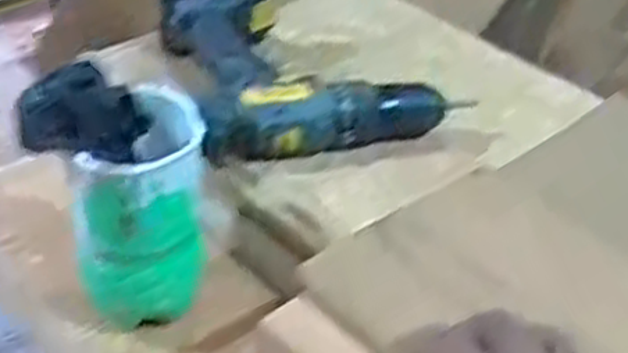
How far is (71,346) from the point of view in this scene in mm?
741

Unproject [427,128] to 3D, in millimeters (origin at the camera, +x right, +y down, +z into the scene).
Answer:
(87, -37, 776)

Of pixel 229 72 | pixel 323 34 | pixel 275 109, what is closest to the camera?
pixel 275 109

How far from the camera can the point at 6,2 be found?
229.4 cm

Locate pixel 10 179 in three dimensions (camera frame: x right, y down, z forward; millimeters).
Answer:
(-280, 3, 906)

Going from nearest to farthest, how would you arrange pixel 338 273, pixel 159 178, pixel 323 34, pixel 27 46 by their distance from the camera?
pixel 338 273 → pixel 159 178 → pixel 323 34 → pixel 27 46

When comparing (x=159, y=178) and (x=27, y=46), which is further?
(x=27, y=46)

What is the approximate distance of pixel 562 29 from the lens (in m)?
1.72

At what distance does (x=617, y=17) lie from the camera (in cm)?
168.5

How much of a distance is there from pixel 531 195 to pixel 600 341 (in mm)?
109

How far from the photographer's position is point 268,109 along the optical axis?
0.72m

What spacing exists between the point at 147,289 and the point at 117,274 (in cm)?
2.5

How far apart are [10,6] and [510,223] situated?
1968 mm

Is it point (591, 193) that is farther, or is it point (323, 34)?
point (323, 34)

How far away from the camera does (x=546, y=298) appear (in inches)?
20.07

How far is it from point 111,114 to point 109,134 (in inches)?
0.52

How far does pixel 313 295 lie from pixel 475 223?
0.10 metres

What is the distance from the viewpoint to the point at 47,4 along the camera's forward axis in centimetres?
226.3

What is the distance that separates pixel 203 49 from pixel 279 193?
174 millimetres

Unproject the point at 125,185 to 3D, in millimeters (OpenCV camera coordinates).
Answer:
(-119, 6, 624)

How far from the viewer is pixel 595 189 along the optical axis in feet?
2.23

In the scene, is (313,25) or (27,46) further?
(27,46)

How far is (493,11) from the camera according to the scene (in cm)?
173.9
